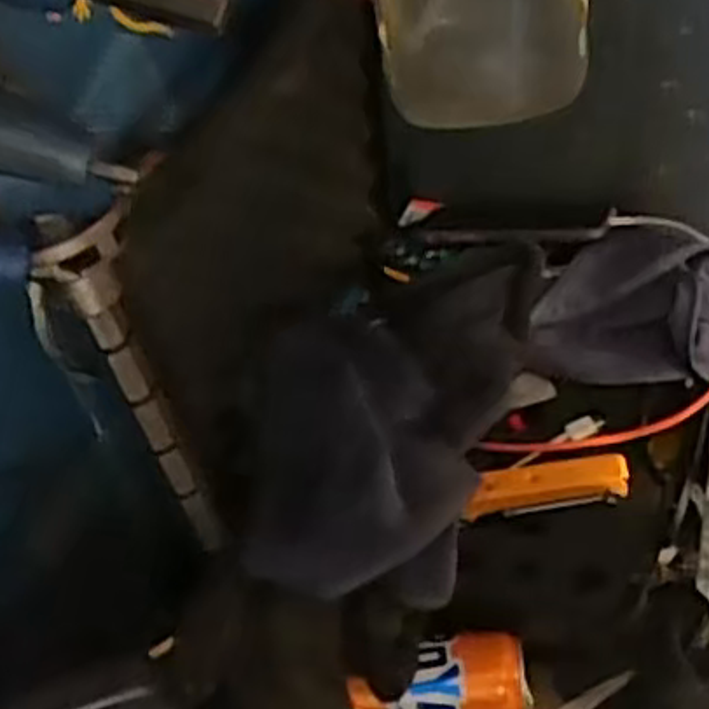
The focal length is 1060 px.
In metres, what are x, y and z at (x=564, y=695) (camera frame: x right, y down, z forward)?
(0.126, 0.204, 0.625)

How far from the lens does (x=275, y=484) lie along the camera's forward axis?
60.6 cm

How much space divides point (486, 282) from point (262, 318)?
0.554ft

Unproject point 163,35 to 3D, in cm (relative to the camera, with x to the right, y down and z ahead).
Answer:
(-10.3, -17.3, 58.6)

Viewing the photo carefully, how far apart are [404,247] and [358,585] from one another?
1.133 ft

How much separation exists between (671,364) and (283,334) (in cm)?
25.0

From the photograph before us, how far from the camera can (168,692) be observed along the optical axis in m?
0.455

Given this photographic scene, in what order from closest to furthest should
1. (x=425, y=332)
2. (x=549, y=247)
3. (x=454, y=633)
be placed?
(x=454, y=633) < (x=425, y=332) < (x=549, y=247)

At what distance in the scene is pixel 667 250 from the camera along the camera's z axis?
735mm

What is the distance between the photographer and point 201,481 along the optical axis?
570 millimetres

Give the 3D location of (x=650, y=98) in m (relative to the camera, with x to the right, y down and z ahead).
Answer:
(0.224, -0.193, 0.786)

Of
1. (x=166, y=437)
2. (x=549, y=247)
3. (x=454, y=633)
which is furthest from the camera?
(x=549, y=247)

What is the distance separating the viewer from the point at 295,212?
0.738 metres

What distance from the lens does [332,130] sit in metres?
0.755

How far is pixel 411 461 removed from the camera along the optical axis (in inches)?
23.80

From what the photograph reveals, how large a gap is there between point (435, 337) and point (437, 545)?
163 millimetres

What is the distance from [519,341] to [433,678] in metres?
0.237

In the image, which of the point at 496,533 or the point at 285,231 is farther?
the point at 285,231

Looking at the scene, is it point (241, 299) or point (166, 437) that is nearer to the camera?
point (166, 437)

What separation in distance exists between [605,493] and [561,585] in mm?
60

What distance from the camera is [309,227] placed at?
30.03 inches

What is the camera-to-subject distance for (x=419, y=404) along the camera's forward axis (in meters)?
0.637

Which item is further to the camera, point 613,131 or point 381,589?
point 613,131
